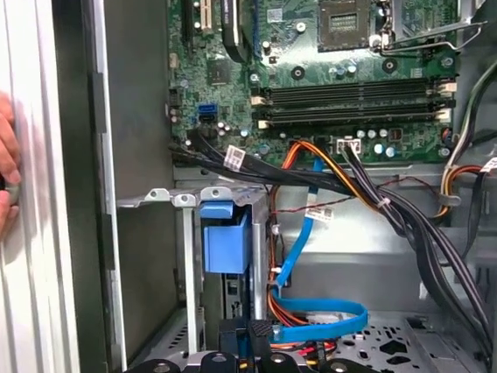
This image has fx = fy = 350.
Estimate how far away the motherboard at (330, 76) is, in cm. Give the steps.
Real size ~ 24.5 cm
Edges: (170, 76), (456, 76)
Size in the image = 456 - 170 = 286 px
Distance from the camera = focal length * real size / size in the image = 350 * 24.5 / 286 = 30.0 cm
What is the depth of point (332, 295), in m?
0.34
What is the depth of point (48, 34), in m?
0.38
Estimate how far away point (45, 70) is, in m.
0.38
